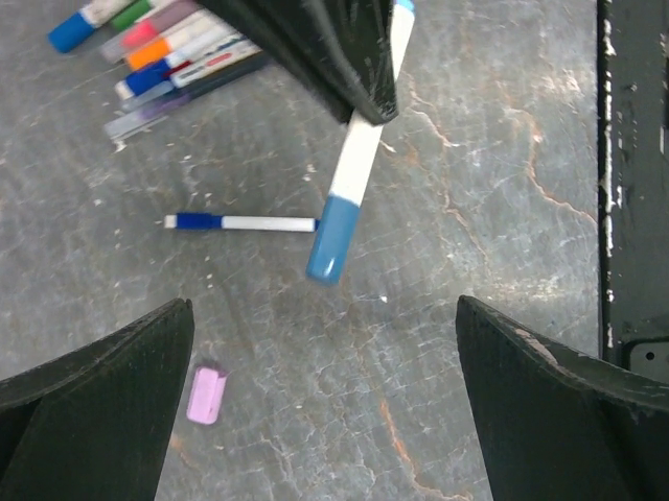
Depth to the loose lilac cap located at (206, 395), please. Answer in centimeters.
I'd estimate 33.1 centimeters.

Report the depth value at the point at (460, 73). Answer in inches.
Close to 12.8 inches.

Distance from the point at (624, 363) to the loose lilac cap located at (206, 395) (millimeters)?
Roughly 312 millimeters.

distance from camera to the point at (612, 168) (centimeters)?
Its depth is about 32.9 centimeters.

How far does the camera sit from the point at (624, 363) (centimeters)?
I'd estimate 33.8 centimeters.

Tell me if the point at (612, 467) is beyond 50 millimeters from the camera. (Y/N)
Y

